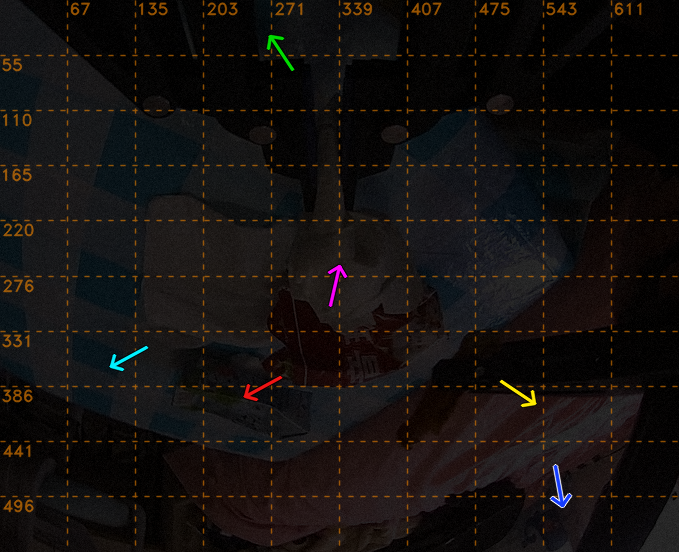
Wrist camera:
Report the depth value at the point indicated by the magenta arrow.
122 millimetres
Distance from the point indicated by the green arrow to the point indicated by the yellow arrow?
442 millimetres
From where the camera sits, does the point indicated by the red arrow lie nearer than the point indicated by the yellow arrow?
Yes
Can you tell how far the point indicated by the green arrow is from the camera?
130 millimetres
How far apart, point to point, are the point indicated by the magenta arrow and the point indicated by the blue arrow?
1512 millimetres
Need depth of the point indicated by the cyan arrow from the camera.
282 millimetres
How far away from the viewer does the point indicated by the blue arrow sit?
903 millimetres
